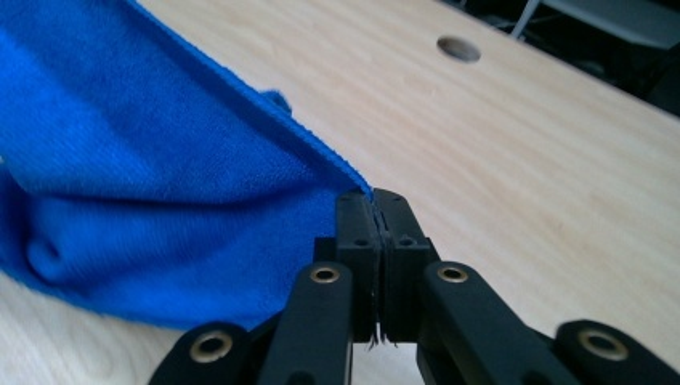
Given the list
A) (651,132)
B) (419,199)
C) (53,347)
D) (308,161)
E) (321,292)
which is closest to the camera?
(321,292)

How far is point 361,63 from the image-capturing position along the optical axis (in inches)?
12.95

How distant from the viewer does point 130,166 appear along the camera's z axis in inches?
5.33

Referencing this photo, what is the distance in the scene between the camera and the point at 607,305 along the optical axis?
0.703 ft

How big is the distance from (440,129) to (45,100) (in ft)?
0.830

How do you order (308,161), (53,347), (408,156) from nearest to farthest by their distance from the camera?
(308,161) → (53,347) → (408,156)

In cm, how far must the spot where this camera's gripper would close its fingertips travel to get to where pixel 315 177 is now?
3.0

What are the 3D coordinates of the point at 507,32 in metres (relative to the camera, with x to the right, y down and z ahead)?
(0.907, -0.860, 1.869)

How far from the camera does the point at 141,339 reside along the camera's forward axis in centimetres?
16.0

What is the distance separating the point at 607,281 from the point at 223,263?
238 mm

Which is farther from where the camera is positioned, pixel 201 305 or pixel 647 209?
pixel 647 209

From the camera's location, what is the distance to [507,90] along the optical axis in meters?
0.344

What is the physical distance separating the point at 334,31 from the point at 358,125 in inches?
5.53

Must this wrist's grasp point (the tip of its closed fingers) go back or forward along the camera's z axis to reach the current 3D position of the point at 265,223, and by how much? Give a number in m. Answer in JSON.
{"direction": "forward", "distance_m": 0.033}

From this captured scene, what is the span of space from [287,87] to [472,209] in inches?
6.84

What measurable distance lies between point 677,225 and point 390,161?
22.9 cm

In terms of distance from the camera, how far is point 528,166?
0.281m

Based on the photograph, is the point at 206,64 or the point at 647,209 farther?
the point at 647,209

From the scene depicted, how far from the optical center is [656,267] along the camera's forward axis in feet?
0.787

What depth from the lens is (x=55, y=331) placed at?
15.7cm

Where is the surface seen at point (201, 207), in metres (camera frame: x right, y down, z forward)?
(-0.059, 0.007, 0.150)

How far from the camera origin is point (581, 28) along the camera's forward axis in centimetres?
174.7

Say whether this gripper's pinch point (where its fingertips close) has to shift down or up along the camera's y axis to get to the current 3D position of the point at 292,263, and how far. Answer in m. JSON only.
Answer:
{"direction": "down", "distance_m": 0.023}

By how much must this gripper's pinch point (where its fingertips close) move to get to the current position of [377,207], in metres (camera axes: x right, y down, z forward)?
(0.002, -0.002, -0.014)

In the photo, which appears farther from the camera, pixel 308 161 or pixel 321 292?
pixel 308 161

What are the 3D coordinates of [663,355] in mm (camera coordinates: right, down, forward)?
(186, 94, 200)
